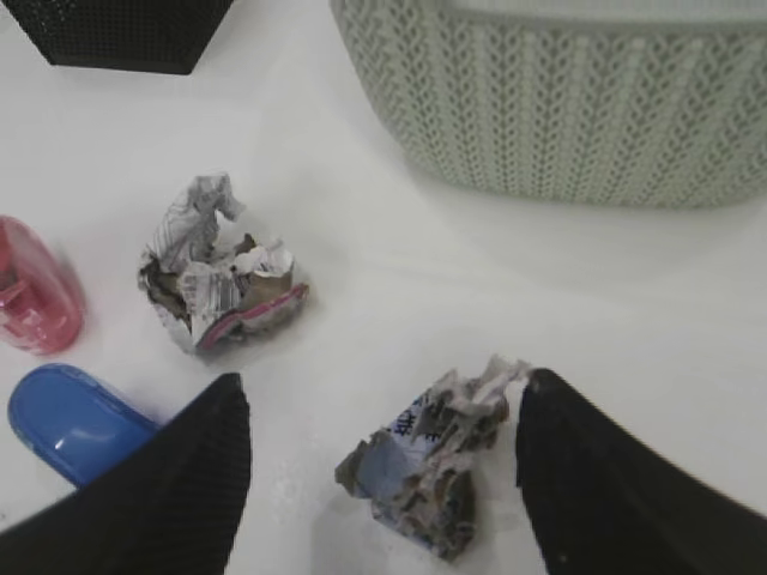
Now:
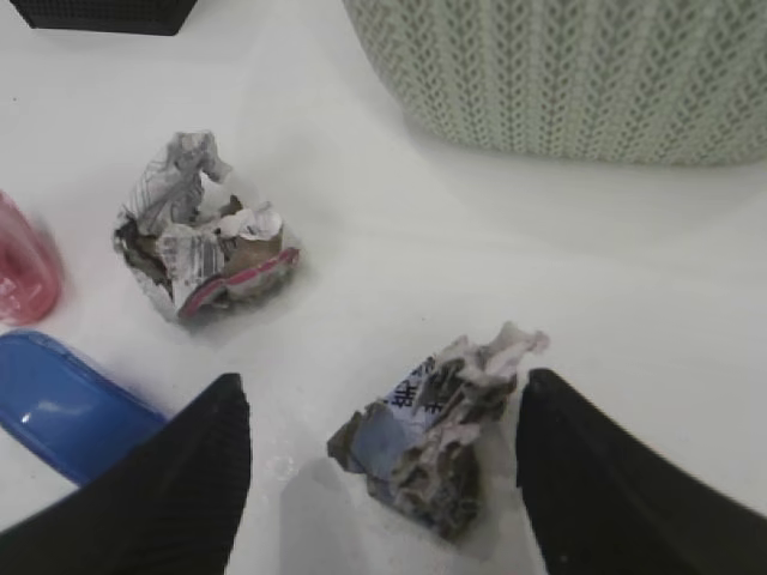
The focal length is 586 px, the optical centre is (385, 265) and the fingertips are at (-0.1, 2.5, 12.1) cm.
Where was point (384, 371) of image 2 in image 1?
[389, 403]
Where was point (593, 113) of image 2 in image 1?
[583, 153]
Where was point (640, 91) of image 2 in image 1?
[627, 134]
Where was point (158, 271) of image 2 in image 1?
[179, 306]
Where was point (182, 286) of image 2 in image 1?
[200, 320]
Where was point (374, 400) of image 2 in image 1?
[378, 429]
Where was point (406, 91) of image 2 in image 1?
[405, 130]
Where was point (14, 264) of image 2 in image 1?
[40, 296]
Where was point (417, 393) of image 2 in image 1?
[415, 423]
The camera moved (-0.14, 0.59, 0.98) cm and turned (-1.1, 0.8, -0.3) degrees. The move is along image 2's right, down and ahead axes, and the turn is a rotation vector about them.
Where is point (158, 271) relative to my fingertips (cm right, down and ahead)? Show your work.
In image 1: (179, 306)
Lens distortion: small
With the camera's turn undone = (179, 306) rotated by (1.1, -0.8, 0.3) degrees = (170, 294)
Disparity in y = 294 - 271 = 23 px
Pixels from centre = 294 - 265 = 29 px
Depth = (focal length · move down - pixels from centre · move ahead) / disparity = (586 · 0.59 - 29 · 0.98) / 23 = (345.74 - 28.42) / 23 = 317.32 / 23 = 13.8 cm
Right of the camera = (x - centre x) · depth / focal length = (158 - 385) · 13.8 / 586 = -5.3 cm
Down from the camera = (y - centre y) · depth / focal length = (271 - 265) · 13.8 / 586 = 0.1 cm
Offset = (right, down, depth) - fingertips = (-5.3, 0.1, 13.8) - (-0.1, 2.5, 12.1) = (-5.2, -2.4, 1.7) cm
Would closing now pinch that exact spot? no
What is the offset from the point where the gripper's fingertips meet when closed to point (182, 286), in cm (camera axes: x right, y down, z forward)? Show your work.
In image 1: (200, 320)
Lens distortion: small
With the camera's turn undone = (200, 320) rotated by (1.1, -0.8, 0.3) degrees = (191, 308)
Disparity in y = 308 - 286 = 22 px
Pixels from centre = 308 - 265 = 43 px
Depth = (focal length · move down - pixels from centre · move ahead) / disparity = (586 · 0.59 - 43 · 0.98) / 22 = (345.74 - 42.14) / 22 = 303.6 / 22 = 13.8 cm
Right of the camera = (x - centre x) · depth / focal length = (182 - 385) · 13.8 / 586 = -4.8 cm
Down from the camera = (y - centre y) · depth / focal length = (286 - 265) · 13.8 / 586 = 0.5 cm
Offset = (right, down, depth) - fingertips = (-4.8, 0.5, 13.8) - (-0.1, 2.5, 12.1) = (-4.7, -2.0, 1.7) cm
Would closing now pinch that exact spot? no
